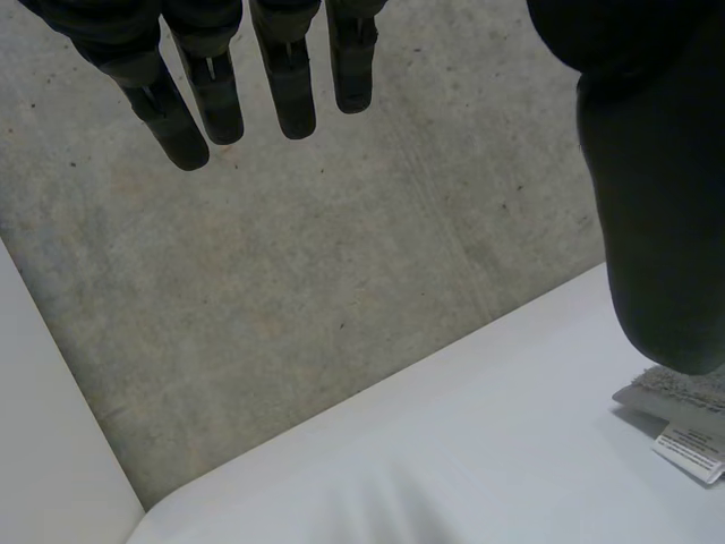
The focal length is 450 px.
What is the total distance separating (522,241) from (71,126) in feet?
2.24

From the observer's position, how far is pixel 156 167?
63.5 cm

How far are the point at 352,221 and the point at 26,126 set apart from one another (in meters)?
0.48

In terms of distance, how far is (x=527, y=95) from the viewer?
69.1 cm

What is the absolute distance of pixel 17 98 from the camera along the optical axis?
0.62 meters

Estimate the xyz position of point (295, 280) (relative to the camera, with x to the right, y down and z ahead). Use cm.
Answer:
(-10.1, 0.7, 65.6)

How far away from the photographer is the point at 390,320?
67.0 cm

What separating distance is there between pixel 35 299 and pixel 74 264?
7.2cm

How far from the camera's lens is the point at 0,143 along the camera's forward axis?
24.19 inches

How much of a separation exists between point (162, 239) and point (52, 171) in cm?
17.8

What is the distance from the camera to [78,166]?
2.049 feet

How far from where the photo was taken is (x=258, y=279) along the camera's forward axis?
65.0 cm

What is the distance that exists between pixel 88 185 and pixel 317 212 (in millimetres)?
326

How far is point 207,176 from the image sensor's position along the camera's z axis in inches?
25.29

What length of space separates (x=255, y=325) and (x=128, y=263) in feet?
0.66

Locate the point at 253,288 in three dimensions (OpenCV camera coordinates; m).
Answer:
(-0.161, 0.019, 0.650)

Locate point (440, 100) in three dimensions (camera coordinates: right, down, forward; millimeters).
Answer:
(117, -268, 677)

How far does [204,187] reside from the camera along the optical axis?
0.64 metres
